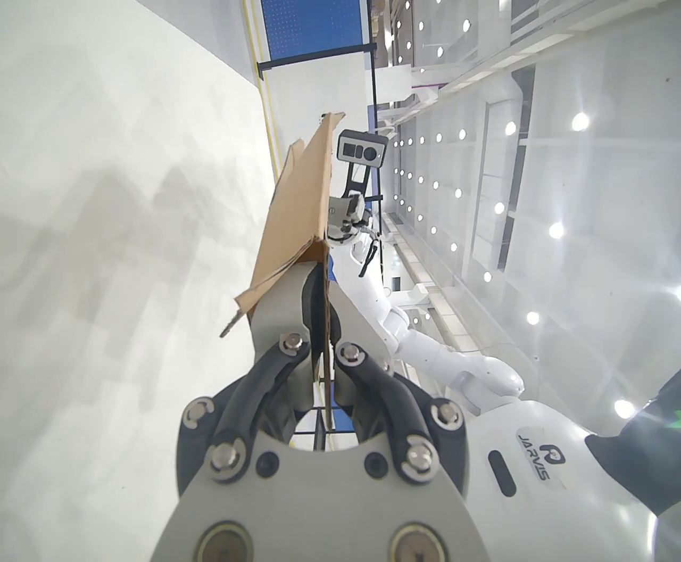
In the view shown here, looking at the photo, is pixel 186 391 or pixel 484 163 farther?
pixel 484 163

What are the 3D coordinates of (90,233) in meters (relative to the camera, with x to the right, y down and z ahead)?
(-0.162, -0.036, 0.167)

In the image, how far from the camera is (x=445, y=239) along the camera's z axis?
6059 millimetres

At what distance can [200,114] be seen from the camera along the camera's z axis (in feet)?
1.039

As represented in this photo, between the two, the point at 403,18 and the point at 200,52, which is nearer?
the point at 200,52

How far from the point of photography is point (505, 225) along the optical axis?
4.342 m

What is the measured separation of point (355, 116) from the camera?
2626 millimetres

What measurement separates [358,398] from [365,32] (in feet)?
10.922

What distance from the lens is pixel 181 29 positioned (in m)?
1.219

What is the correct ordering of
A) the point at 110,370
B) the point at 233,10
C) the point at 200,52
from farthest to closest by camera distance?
1. the point at 233,10
2. the point at 200,52
3. the point at 110,370

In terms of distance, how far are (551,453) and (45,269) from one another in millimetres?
609

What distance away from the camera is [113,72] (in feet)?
0.599

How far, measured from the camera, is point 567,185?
3.040 meters

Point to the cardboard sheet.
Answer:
(297, 212)

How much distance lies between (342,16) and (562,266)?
12.941 ft

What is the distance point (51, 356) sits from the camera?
0.137 metres

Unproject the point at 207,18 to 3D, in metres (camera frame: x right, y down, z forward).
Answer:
(-0.752, -1.699, 1.481)

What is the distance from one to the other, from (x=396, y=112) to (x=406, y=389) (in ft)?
22.435
